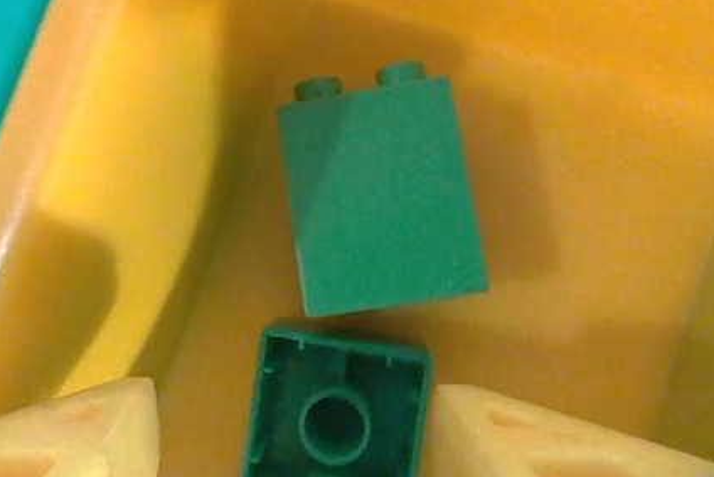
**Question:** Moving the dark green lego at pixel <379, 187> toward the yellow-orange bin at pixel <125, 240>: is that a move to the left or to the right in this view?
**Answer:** left

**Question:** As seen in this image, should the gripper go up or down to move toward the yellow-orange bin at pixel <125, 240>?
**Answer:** up

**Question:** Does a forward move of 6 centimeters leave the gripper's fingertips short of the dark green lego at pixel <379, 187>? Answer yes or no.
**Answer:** No

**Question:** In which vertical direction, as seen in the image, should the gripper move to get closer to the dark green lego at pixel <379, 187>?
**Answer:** up

